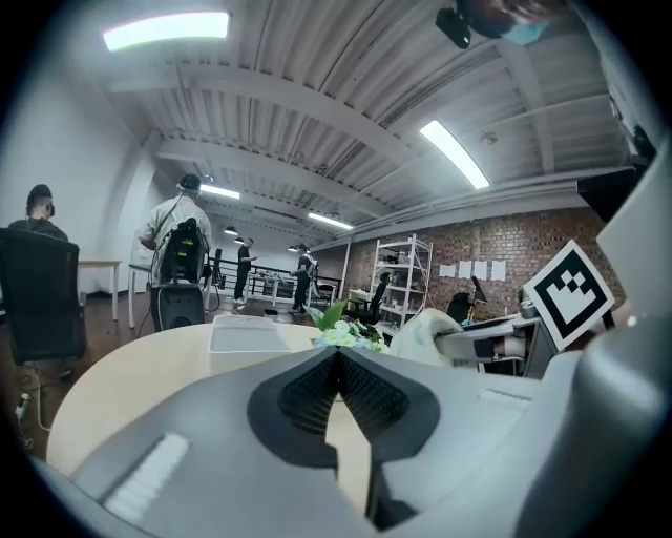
**How far is the spot at (292, 268) from me, looking through this camera?**
about 544 centimetres

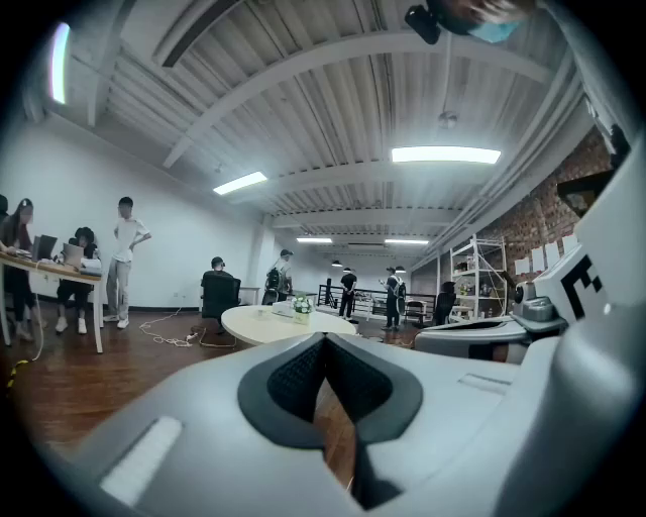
**How far is the spot at (273, 260) from me, looking through this camera?**
about 511 centimetres

